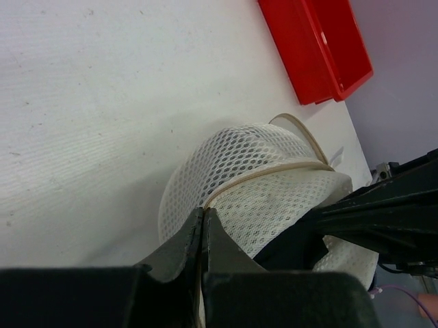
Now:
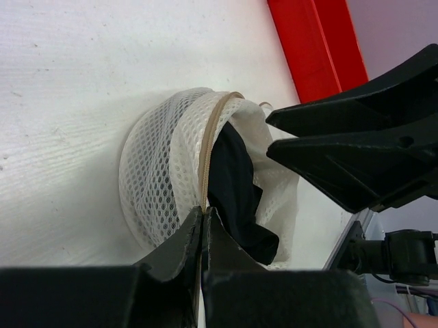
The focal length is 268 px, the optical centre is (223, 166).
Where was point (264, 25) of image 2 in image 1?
[255, 26]
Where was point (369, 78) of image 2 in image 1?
[372, 63]
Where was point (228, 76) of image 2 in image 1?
[219, 89]
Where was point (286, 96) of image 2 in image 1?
[282, 97]
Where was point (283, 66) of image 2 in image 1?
[278, 66]
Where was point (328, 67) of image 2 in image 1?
[323, 64]
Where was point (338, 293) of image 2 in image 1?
on the gripper
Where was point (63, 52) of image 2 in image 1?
[53, 103]
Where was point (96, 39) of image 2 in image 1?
[84, 83]
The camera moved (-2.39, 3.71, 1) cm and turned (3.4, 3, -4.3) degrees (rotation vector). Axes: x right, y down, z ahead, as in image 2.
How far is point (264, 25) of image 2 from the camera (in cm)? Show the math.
Match in image 1: (255, 26)
Lens distortion: small
Without the rotation = (255, 26) rotated by (-3.4, -3, 4.3) degrees = (250, 49)
Disparity in y = 49 − 25 = 24 px
Pixels from centre = 49 − 166 = -117 px
Depth = (focal length × move down − pixels from centre × move ahead) ÷ disparity = (268 × 3.71 − (-117) × 1) ÷ 24 = (994.28 − (-117)) ÷ 24 = 1111.28 ÷ 24 = 46.3 cm
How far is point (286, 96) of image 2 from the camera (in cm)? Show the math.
Match in image 1: (282, 97)
Lens distortion: small
Without the rotation = (282, 97) rotated by (-3.4, -3, 4.3) degrees = (271, 118)
Disparity in y = 118 − 96 = 22 px
Pixels from centre = 118 − 166 = -48 px
Depth = (focal length × move down − pixels from centre × move ahead) ÷ disparity = (268 × 3.71 − (-48) × 1) ÷ 22 = (994.28 − (-48)) ÷ 22 = 1042.28 ÷ 22 = 47.4 cm
